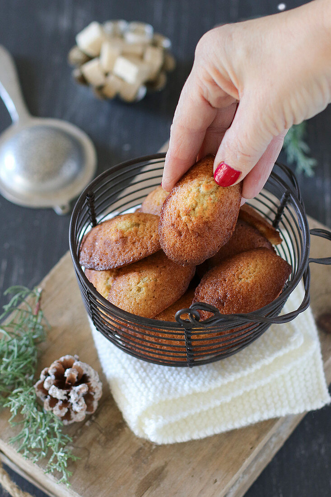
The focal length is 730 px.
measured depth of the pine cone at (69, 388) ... 21.5 in
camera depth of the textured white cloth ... 21.3 in
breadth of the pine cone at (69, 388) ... 1.9 in
